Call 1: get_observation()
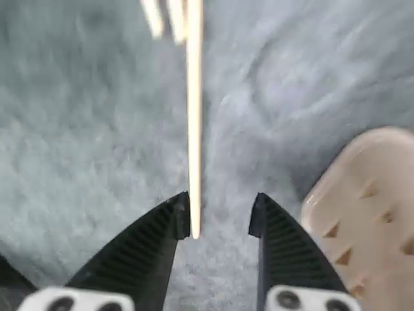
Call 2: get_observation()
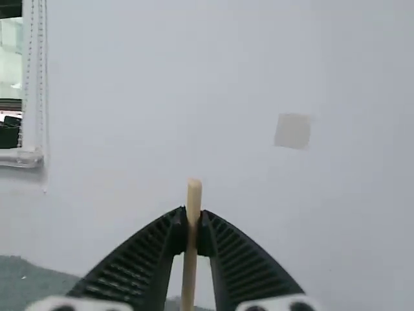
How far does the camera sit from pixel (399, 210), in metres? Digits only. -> 0.460
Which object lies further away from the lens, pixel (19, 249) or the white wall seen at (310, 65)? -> pixel (19, 249)
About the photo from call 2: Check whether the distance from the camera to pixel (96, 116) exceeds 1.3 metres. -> no
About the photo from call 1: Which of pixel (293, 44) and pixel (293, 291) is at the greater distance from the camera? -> pixel (293, 44)
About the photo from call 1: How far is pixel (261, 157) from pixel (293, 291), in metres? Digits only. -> 0.096
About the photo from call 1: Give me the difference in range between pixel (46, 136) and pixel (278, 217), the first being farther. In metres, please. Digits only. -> 0.045
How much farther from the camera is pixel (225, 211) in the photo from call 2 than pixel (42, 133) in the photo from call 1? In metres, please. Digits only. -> 0.404
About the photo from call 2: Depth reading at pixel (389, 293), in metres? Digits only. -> 0.473
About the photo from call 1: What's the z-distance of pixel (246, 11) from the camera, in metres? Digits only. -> 0.132
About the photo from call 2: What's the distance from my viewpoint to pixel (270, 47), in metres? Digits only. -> 0.500
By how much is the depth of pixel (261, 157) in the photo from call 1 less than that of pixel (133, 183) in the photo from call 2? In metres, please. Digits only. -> 0.461
